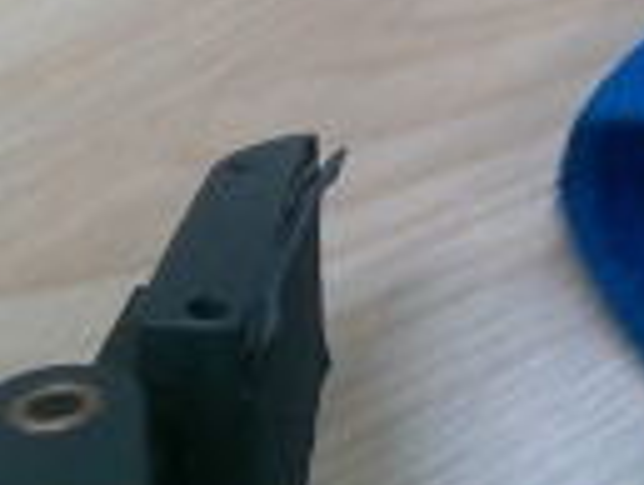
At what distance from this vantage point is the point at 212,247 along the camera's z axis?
8.1 centimetres

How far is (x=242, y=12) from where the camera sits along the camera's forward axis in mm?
140

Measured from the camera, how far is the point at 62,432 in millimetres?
67

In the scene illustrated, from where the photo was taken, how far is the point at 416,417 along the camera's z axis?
0.115 m

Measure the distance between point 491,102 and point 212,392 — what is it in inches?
2.73

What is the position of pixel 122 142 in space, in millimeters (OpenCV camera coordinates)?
(-24, -12, 135)

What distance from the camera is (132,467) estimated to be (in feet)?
0.208

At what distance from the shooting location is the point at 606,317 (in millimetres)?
108

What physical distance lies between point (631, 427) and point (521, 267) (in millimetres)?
21

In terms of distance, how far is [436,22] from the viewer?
135 mm

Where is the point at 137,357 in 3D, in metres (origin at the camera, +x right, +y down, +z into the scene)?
(-0.012, 0.007, 0.072)

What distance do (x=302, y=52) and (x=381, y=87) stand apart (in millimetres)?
12

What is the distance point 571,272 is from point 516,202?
0.012 meters

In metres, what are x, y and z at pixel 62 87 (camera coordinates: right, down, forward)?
(-0.033, -0.020, 0.140)

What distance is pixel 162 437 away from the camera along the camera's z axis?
0.239ft

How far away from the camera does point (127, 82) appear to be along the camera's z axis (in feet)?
0.456
